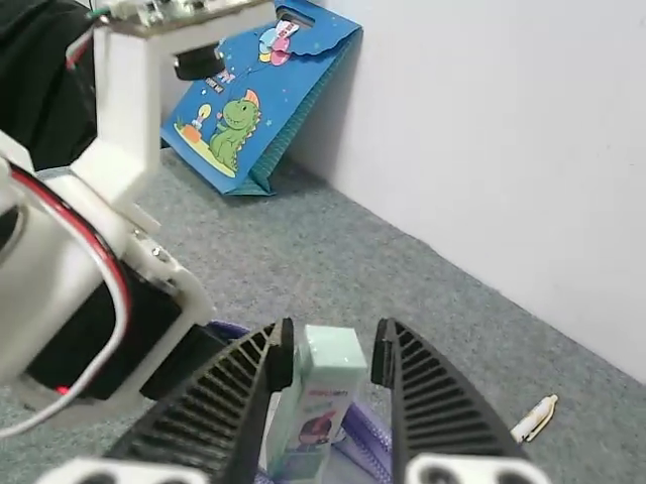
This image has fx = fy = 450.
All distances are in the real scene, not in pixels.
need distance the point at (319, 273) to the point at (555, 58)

11.8 inches

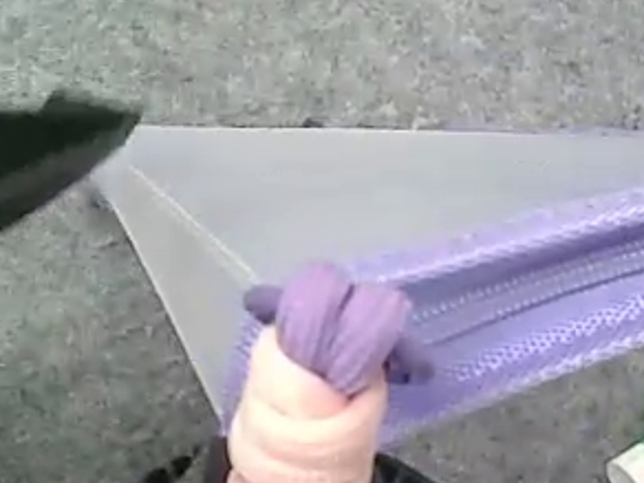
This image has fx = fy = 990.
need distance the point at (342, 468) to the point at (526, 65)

11.6 inches

